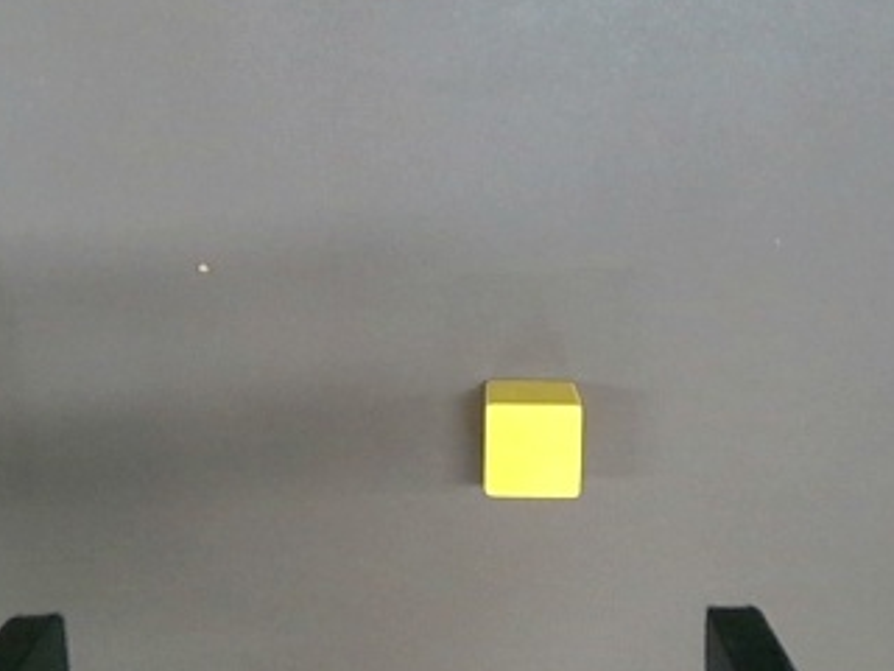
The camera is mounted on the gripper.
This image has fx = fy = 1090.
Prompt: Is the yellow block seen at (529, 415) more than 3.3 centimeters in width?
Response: yes

